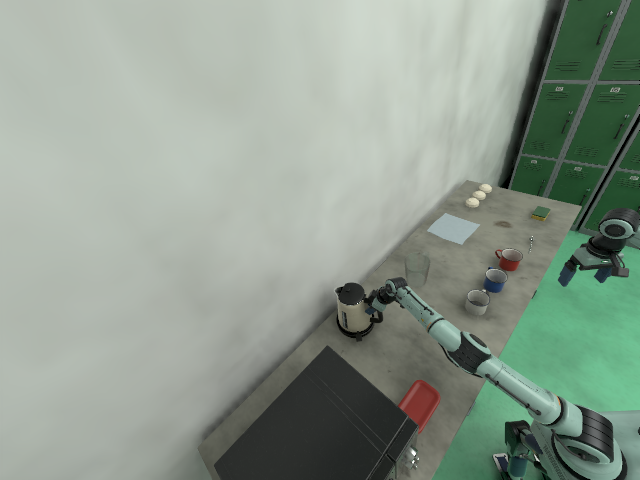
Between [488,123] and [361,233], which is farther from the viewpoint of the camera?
[488,123]

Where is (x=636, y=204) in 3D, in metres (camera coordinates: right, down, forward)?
(2.392, -0.268, 2.050)

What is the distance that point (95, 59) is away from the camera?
48.7 cm

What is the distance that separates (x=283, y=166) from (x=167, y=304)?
1.730 ft

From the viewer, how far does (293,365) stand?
119.7 cm

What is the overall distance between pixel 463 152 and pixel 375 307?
1.379 metres

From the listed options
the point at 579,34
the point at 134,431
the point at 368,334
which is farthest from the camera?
the point at 579,34

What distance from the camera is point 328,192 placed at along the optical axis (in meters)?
1.050

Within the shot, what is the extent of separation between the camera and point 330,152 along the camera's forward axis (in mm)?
977

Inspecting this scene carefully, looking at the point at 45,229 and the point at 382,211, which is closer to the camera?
the point at 45,229

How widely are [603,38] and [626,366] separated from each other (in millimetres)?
2040

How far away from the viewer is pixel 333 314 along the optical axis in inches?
53.25

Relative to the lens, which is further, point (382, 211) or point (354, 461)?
point (382, 211)

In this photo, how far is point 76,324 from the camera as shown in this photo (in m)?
0.624

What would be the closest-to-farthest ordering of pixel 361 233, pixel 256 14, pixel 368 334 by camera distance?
1. pixel 256 14
2. pixel 368 334
3. pixel 361 233

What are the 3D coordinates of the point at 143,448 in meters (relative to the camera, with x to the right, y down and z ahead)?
(-0.582, 0.687, 0.894)

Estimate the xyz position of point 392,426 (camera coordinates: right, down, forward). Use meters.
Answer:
(0.198, 0.509, 0.740)

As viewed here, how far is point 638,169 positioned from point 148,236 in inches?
118.93

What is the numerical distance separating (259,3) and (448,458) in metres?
2.107

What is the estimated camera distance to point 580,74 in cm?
187.7

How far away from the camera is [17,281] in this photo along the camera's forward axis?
527 mm

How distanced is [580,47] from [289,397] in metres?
2.725

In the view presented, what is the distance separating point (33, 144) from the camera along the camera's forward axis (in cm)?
47.4
